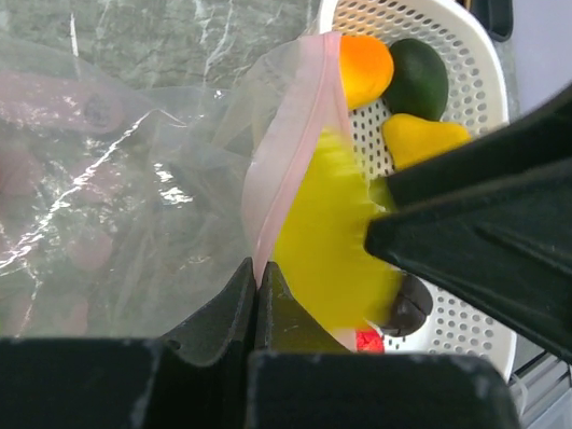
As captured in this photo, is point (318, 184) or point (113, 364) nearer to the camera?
point (113, 364)

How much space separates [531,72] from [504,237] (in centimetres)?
64.2

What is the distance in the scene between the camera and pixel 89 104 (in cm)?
26.5

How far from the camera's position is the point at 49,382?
31mm

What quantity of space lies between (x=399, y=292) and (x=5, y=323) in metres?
0.285

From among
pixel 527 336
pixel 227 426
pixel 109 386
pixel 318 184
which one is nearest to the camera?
pixel 109 386

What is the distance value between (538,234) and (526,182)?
0.016 meters

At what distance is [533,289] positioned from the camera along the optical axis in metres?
0.129

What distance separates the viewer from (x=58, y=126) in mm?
253

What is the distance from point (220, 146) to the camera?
0.318m

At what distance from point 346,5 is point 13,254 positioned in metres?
0.292

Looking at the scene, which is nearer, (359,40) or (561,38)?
(359,40)

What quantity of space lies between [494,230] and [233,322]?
0.277ft

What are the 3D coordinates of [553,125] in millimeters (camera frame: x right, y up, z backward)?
(101, 34, -160)

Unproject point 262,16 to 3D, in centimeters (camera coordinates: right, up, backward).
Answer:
(-2.0, 16.4, -35.1)

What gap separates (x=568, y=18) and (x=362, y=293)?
64.4cm

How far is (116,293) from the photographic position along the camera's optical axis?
0.879 ft

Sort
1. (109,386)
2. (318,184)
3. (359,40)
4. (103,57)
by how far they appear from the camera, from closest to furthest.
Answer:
(109,386)
(318,184)
(103,57)
(359,40)

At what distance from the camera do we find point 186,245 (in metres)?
0.298

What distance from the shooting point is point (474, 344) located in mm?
413

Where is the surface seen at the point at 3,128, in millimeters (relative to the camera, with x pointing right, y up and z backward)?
(-161, 49, -236)

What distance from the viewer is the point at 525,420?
57.0 cm

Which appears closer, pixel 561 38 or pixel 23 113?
pixel 23 113
